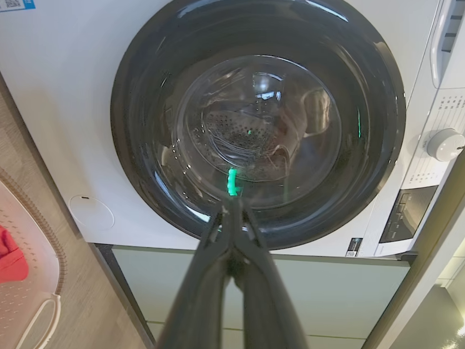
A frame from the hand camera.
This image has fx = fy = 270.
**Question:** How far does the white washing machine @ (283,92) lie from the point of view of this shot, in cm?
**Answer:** Around 43.7 centimeters.

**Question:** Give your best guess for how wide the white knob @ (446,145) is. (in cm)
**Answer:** My estimate is 4.9 centimeters.

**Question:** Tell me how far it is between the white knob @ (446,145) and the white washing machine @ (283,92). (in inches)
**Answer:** Just about 10.6 inches.

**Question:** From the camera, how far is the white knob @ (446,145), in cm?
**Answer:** Approximately 41.7 centimeters.

